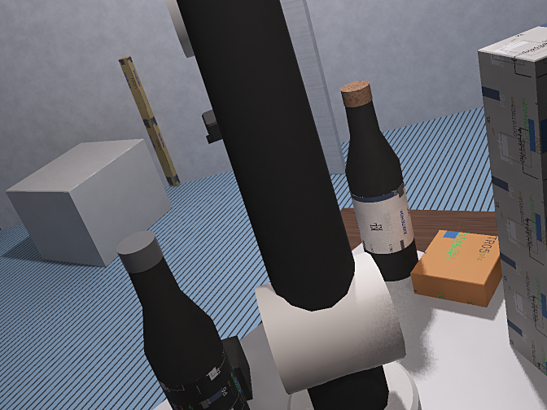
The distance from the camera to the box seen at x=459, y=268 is 59.7cm.
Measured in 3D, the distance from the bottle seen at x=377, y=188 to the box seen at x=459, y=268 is 12.1cm.
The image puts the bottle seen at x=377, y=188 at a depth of 59.9cm.
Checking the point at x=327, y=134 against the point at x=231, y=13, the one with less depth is the point at x=231, y=13.
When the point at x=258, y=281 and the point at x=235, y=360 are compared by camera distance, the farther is the point at x=258, y=281.
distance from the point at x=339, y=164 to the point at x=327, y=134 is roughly 16.7cm
